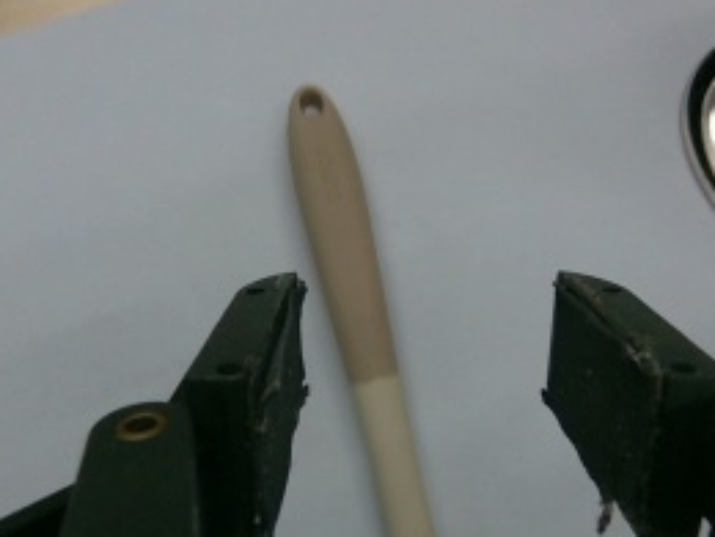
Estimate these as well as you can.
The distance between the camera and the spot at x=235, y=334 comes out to 8cm.
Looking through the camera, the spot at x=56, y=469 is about 17cm away.
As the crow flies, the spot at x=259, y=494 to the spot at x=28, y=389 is 14cm.
